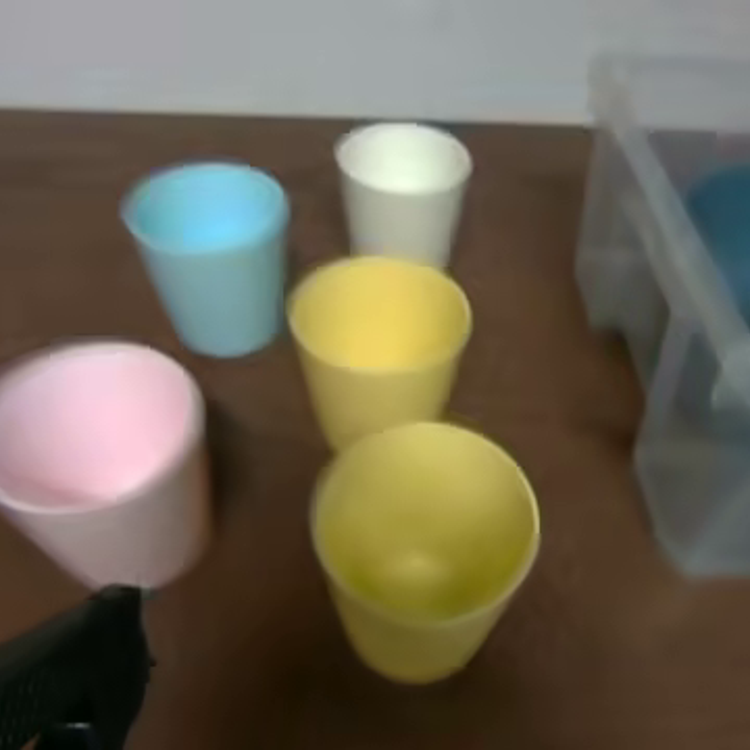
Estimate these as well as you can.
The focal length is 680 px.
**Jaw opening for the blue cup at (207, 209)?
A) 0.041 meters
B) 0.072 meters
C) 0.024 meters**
B

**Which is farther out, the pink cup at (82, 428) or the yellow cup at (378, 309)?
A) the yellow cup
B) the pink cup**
A

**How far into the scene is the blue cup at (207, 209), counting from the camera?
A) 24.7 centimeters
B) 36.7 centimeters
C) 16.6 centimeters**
B

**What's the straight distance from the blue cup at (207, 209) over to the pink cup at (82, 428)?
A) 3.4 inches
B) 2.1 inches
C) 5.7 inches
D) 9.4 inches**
C

